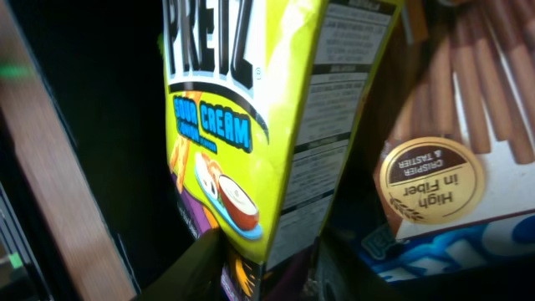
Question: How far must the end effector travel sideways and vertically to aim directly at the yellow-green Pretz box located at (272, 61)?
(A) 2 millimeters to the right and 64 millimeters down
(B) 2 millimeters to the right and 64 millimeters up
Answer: B

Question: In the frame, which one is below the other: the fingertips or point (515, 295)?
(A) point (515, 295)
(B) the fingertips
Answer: A

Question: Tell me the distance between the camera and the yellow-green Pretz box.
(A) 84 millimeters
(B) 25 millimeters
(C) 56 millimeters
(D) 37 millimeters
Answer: C

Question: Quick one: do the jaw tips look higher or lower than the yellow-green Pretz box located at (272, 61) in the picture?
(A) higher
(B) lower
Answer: B

